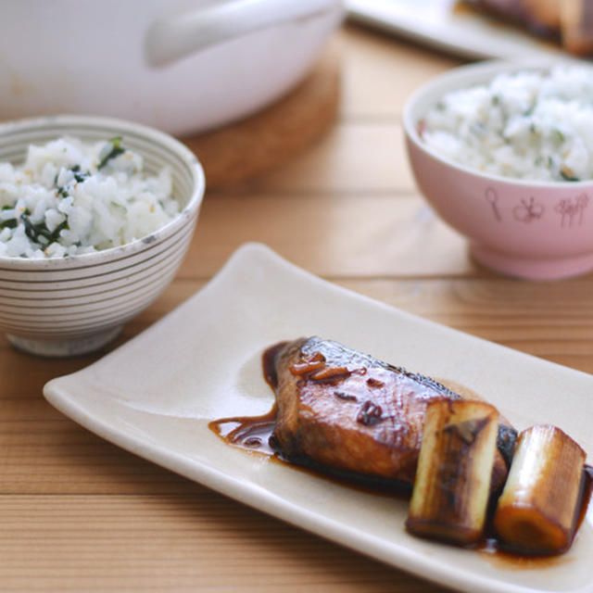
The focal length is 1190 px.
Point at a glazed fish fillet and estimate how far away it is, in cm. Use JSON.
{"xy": [358, 411], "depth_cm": 40.0}
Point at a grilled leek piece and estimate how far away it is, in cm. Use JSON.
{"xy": [454, 472], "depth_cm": 37.3}
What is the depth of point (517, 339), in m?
0.498
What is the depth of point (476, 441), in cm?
37.8
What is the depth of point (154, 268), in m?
0.452
